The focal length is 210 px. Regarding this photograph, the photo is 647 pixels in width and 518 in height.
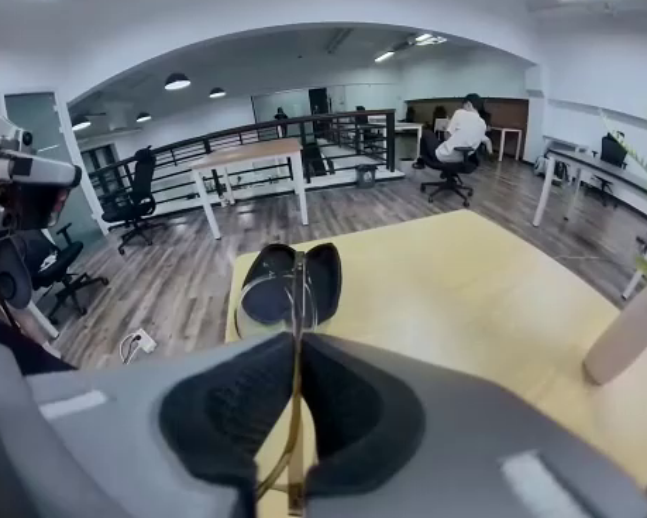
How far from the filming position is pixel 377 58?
4.038 meters

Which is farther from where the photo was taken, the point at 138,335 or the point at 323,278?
the point at 138,335

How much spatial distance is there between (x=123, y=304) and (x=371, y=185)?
307.4 centimetres

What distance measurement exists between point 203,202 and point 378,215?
5.702ft

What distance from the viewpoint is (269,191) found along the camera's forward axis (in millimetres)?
2863

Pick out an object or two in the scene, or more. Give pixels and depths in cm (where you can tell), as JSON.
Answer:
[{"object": "case", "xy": [329, 268], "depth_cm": 34.1}, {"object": "glasses", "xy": [295, 332]}]

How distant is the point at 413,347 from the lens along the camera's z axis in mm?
261

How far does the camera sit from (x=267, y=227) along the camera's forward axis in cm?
210.6

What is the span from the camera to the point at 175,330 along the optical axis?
3.737 feet

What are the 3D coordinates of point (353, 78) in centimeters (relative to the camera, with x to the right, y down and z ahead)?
(87.0, -449.4, 425.4)

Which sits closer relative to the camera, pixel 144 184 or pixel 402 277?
pixel 402 277

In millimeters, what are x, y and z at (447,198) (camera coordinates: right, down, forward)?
(1542, -703, 2395)

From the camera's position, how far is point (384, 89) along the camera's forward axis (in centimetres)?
458.6

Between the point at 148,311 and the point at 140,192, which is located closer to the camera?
the point at 148,311

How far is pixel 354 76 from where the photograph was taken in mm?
4237

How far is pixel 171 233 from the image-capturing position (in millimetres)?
2170

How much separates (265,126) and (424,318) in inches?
113.32

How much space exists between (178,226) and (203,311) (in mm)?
1662
